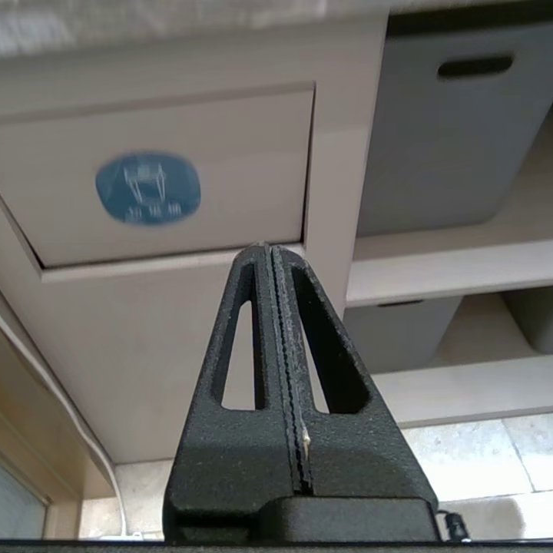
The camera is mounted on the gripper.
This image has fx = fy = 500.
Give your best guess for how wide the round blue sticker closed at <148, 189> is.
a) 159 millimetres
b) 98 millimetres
b
